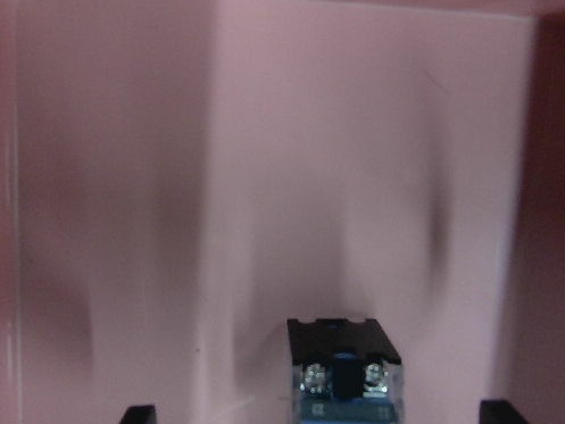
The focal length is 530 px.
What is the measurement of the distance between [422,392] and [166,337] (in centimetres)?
8.8

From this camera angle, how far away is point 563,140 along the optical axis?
0.169 metres

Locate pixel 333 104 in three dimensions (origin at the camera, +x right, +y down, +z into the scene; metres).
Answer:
(0.016, -0.033, 0.164)

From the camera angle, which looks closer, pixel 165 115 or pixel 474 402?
pixel 165 115

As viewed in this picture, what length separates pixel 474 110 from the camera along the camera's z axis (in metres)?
0.167

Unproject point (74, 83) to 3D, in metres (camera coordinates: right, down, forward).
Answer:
(-0.062, -0.038, 0.156)

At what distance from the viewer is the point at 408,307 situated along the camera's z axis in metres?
0.175

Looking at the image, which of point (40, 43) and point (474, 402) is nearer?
point (40, 43)

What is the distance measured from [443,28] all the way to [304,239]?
7.7 centimetres

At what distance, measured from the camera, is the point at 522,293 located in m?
0.176

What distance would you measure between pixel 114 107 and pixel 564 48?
0.457 feet

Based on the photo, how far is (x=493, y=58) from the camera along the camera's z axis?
0.541 feet

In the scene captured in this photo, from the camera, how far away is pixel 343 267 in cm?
17.1

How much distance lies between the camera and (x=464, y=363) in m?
0.179

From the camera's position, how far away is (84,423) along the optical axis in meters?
0.170

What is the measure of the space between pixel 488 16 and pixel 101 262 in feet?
0.463

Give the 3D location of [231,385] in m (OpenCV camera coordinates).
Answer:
(-0.017, 0.058, 0.174)

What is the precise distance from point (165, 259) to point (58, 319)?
1.52 inches

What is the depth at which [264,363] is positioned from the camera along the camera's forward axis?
17.4 centimetres

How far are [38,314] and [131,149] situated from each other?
60 mm
